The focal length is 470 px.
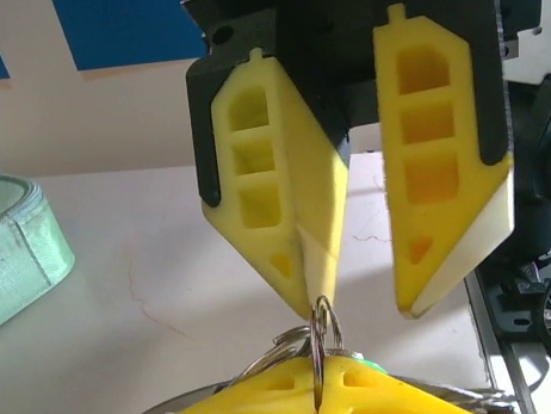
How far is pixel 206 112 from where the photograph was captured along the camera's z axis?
11.9 cm

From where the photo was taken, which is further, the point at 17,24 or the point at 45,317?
the point at 17,24

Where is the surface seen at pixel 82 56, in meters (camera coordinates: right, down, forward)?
(-0.278, -0.218, 0.700)

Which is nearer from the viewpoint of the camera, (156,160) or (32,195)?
(32,195)

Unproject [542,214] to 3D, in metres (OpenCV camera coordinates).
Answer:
(0.195, 0.005, 0.328)

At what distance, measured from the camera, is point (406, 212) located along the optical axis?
9.5 cm

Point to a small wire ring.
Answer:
[319,332]

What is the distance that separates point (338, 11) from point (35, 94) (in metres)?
0.740

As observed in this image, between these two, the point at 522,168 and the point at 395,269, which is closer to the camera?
the point at 395,269

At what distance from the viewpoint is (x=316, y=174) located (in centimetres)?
12.7

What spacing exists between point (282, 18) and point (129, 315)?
1.124 ft

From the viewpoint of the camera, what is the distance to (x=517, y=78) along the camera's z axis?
1.009 ft

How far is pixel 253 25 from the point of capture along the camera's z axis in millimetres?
122

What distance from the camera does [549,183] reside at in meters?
0.303

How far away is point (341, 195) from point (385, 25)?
0.057 meters

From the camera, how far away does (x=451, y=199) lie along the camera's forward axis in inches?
3.64

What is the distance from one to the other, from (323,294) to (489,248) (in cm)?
4.0

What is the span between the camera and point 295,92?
122 millimetres
